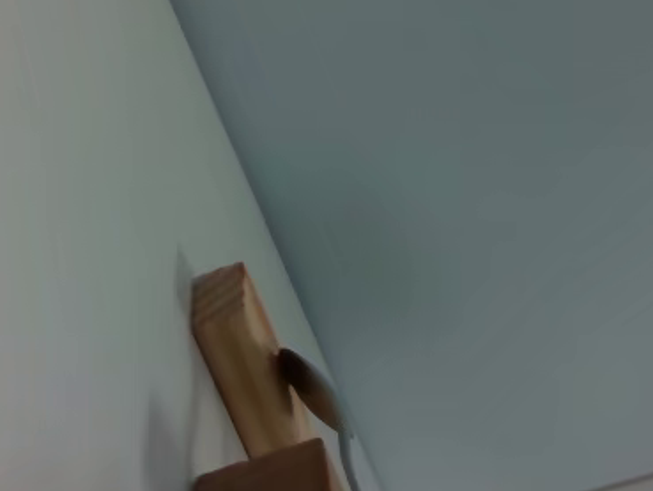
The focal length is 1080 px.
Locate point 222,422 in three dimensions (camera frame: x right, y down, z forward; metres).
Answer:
(-0.027, 0.045, 0.276)

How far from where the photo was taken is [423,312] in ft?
1.830

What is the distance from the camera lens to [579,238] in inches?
21.34

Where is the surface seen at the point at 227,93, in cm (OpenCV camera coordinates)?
(-4.5, -6.9, 48.3)

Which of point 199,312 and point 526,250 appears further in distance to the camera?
point 526,250

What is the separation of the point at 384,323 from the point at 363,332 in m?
0.012

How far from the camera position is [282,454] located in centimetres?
22.3

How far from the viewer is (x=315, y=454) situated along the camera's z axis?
0.720ft

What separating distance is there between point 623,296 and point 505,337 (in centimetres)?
6.1

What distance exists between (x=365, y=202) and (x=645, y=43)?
14.2cm

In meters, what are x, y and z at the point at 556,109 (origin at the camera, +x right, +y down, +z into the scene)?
(0.104, -0.062, 0.503)

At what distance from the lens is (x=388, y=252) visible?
1.758 feet

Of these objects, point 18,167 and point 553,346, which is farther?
point 553,346

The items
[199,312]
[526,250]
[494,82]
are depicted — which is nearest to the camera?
[199,312]

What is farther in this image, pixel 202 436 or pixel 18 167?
pixel 202 436

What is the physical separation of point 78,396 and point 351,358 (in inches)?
15.69

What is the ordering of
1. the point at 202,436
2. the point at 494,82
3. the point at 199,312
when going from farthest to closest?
the point at 494,82 → the point at 199,312 → the point at 202,436

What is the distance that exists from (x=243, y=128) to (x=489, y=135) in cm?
11.4

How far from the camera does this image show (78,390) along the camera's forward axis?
0.177 metres

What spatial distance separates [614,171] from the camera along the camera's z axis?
0.524 m

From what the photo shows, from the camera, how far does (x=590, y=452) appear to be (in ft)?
2.049

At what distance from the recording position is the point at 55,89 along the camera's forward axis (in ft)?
0.741

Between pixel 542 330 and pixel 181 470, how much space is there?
1.232 ft
